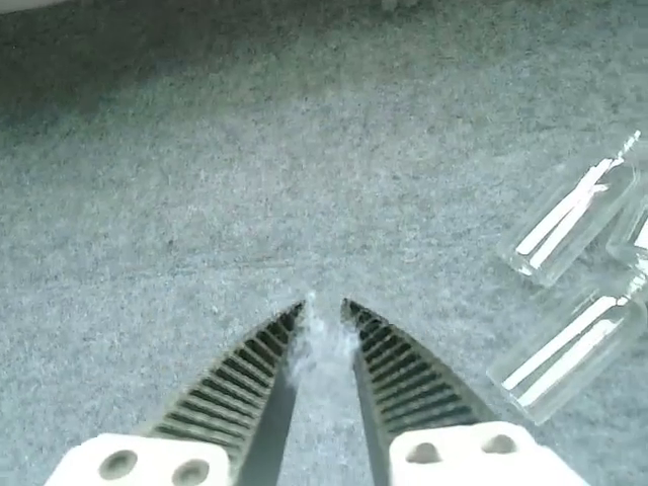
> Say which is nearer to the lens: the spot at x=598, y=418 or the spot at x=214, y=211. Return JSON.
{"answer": "spot at x=598, y=418"}
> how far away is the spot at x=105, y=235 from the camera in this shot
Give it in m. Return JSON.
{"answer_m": 0.386}
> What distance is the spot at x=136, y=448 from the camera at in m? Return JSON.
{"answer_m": 0.075}
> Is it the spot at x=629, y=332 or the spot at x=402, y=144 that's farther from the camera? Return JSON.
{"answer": "spot at x=402, y=144"}
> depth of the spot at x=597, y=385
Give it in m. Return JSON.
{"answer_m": 0.285}
